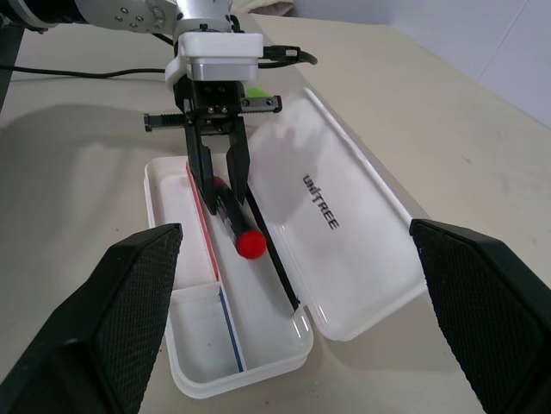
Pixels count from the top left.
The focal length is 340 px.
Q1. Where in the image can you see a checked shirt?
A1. not in view

Q2. Looking at this photo, what's the depth of the spot at (504, 311) (cm)?
A2. 6.3 cm

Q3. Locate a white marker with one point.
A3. no white marker visible

